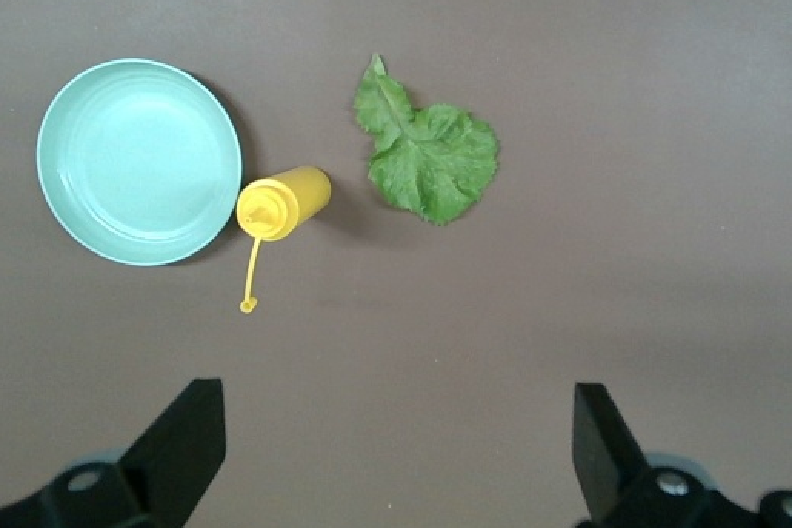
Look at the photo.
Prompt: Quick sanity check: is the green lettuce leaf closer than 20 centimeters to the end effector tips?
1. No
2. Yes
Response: 1.

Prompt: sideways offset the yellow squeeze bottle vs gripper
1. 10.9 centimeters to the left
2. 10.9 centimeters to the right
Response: 1.

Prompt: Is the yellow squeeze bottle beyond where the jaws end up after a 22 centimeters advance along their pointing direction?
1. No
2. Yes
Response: 2.

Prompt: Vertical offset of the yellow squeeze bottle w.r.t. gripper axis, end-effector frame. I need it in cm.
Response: 1.0 centimeters up

